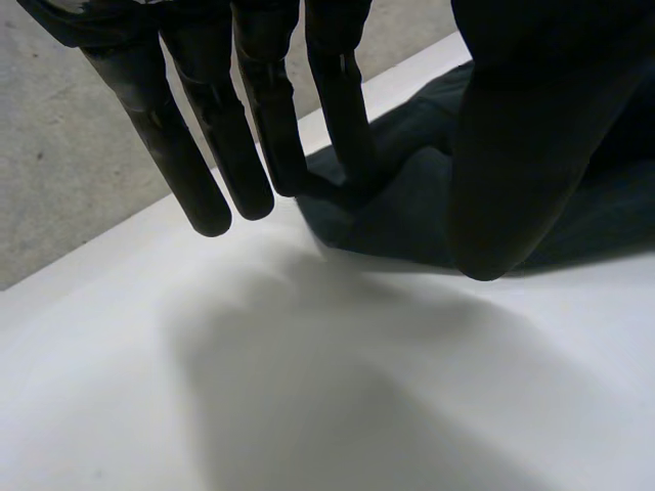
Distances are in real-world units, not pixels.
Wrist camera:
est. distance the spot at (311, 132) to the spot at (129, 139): 20.9 cm
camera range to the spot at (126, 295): 31.7 cm
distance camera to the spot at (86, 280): 36.3 cm
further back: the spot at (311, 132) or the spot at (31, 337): the spot at (311, 132)
